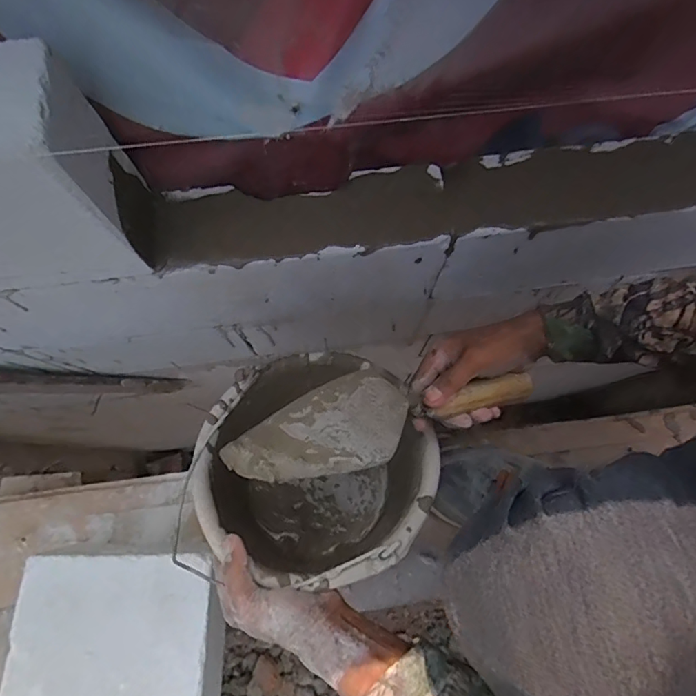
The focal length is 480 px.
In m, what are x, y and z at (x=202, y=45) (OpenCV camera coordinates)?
(-0.128, -0.266, 0.419)

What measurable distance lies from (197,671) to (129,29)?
0.607 m

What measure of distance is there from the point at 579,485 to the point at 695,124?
544 millimetres

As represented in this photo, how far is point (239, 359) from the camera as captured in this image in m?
0.900

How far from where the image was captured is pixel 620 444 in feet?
2.137

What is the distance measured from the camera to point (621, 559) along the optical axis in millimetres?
215

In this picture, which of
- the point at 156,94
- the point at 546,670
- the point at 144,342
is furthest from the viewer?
the point at 144,342

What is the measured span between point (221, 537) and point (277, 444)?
12.4 cm

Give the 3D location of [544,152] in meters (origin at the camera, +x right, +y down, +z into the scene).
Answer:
(0.228, -0.227, 0.542)

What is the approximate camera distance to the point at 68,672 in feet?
1.651

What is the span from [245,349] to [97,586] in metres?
0.404

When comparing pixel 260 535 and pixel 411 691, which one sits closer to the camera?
pixel 411 691

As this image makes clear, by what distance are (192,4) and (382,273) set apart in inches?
12.80

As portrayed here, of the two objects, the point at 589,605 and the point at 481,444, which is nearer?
the point at 589,605

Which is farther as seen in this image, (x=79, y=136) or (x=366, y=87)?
(x=366, y=87)

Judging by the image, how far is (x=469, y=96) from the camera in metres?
0.460

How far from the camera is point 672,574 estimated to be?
8.53 inches

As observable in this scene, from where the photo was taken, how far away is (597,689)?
0.647 ft

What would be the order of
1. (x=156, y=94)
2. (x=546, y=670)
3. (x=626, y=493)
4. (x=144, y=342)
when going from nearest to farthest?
(x=546, y=670) < (x=626, y=493) < (x=156, y=94) < (x=144, y=342)

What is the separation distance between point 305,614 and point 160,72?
1.583ft

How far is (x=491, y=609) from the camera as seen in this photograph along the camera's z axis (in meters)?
0.236

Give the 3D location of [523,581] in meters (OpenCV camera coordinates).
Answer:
(0.084, 0.111, 0.228)

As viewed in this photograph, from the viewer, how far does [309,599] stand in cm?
41.8
